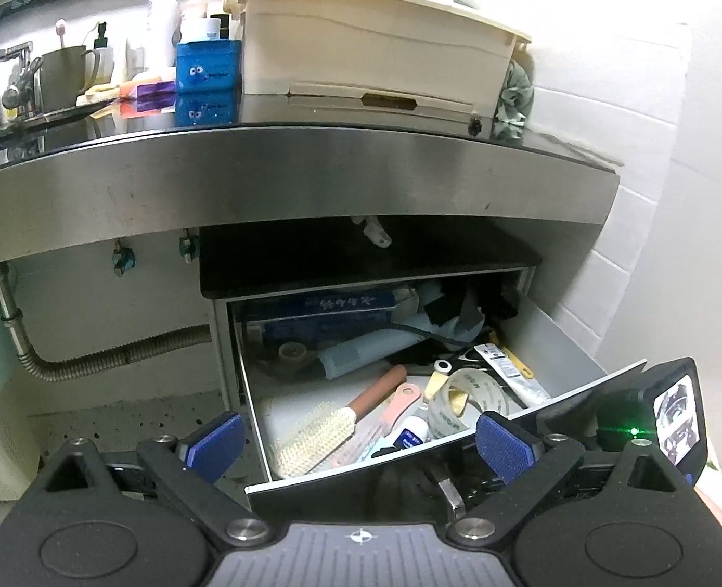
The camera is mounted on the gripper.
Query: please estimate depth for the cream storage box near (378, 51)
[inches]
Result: 16.7 inches.
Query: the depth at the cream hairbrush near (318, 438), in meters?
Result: 0.389 meters.
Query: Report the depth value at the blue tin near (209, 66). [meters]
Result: 0.443 meters.
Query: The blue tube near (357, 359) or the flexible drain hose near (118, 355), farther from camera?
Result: The flexible drain hose.
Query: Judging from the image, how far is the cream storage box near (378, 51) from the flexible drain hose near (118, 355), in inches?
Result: 25.3 inches.
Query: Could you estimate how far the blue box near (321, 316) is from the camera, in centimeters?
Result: 50.1 centimeters.
